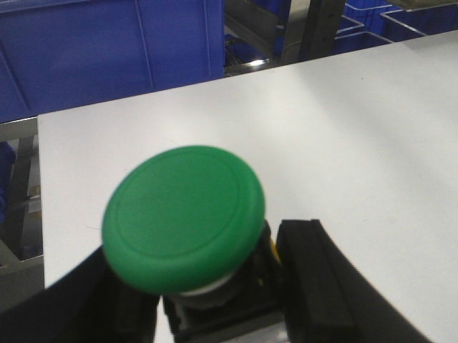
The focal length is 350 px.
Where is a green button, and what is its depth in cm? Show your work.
Pixel: (183, 214)
Endpoints: (102, 235), (265, 204)
Span in the image = √((265 - 102)² + (235 - 204)²) = 166 px
Physical span ≈ 3.7 cm
Depth = focal length · physical span / span in the image = 350 · 3.7 / 166 = 7.8 cm
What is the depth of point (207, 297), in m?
0.083
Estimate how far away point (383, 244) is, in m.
0.367
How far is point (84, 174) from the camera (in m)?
0.422
